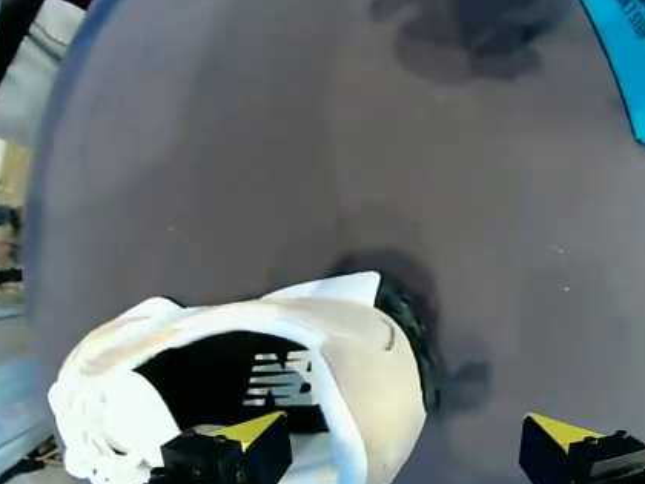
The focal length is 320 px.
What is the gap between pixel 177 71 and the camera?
0.780ft

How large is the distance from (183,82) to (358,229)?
20.0 cm

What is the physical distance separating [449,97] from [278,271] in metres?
0.159

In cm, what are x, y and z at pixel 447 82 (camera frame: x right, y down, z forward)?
(7.7, -11.5, 19.4)

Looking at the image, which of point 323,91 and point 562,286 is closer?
point 562,286

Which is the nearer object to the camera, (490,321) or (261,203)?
(490,321)

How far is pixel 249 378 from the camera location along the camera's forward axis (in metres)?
0.157

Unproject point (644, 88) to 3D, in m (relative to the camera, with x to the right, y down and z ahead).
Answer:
(0.232, -0.144, 0.138)

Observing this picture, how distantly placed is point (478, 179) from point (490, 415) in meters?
0.155

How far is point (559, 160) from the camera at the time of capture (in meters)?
0.174

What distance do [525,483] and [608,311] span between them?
146 millimetres

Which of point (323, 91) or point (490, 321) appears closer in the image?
point (490, 321)

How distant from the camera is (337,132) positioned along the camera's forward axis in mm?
203

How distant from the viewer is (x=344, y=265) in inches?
7.59

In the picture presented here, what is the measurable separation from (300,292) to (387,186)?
8.1 centimetres

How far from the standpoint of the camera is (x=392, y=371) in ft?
0.311

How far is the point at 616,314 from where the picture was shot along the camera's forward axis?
15.3cm

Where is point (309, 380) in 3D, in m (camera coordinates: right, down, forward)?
(-0.008, 0.066, 0.147)

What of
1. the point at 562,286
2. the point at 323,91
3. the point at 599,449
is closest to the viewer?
the point at 599,449

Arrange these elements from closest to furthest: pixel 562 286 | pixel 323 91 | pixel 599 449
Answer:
pixel 599 449
pixel 562 286
pixel 323 91

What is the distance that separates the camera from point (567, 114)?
0.575 feet

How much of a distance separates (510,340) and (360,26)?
251 mm

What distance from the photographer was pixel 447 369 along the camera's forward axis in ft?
0.572
